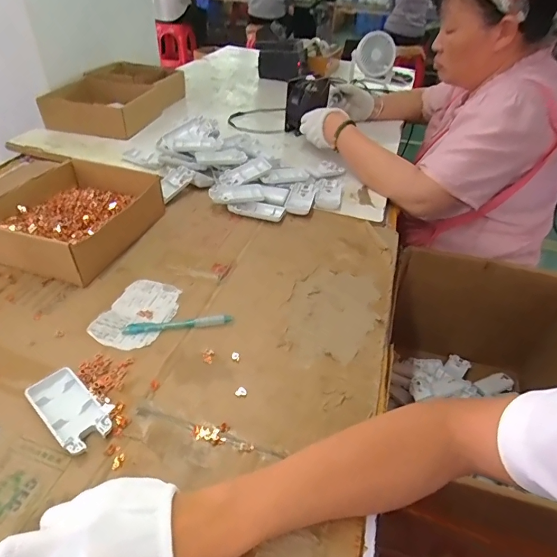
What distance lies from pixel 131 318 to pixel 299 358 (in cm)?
21.3

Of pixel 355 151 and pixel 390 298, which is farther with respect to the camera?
pixel 355 151

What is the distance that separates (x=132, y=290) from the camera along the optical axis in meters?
0.54

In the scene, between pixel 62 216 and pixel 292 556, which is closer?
pixel 292 556

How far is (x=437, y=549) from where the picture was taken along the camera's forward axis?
0.66 metres

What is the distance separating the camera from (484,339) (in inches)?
35.78

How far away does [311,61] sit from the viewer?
4.447 ft

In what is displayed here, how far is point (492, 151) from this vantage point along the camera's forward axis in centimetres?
68.8

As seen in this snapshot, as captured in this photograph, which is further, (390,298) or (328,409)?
(390,298)

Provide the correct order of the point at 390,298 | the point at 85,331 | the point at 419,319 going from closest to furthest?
1. the point at 85,331
2. the point at 390,298
3. the point at 419,319

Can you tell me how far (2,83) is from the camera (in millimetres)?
938

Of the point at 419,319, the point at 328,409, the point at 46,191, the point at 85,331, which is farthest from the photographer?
the point at 419,319

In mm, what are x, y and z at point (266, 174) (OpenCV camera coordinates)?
(-22, -193, 743)

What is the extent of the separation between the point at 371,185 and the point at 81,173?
0.53 meters

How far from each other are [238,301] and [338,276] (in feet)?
0.53

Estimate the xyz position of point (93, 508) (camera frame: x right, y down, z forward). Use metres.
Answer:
(-0.129, 0.160, 0.280)

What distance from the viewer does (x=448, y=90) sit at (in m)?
0.91

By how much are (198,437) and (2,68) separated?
3.247 ft

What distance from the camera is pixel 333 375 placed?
0.46 m

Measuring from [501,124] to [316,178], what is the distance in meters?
0.33

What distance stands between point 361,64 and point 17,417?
4.316 ft

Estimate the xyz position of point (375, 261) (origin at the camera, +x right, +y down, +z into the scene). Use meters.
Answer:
(0.150, -0.027, 0.623)

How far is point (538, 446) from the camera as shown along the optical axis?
28.8 cm
